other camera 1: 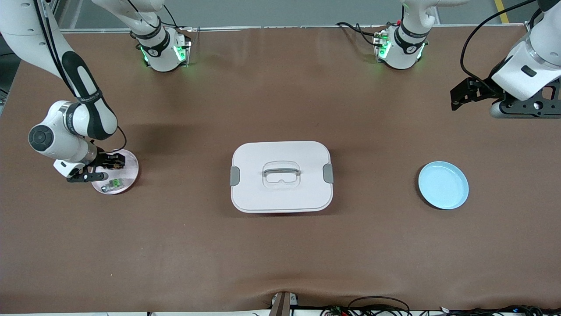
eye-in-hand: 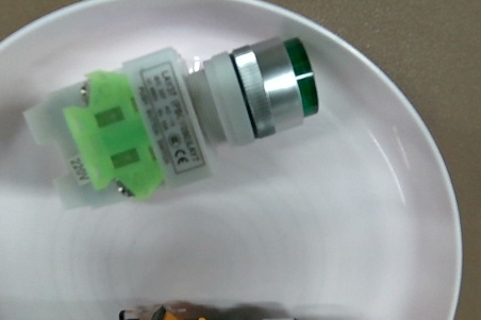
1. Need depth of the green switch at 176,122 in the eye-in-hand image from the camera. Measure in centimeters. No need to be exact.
11 cm
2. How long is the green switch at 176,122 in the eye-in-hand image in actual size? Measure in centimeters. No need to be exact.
8 cm
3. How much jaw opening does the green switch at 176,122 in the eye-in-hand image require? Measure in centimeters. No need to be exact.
4 cm
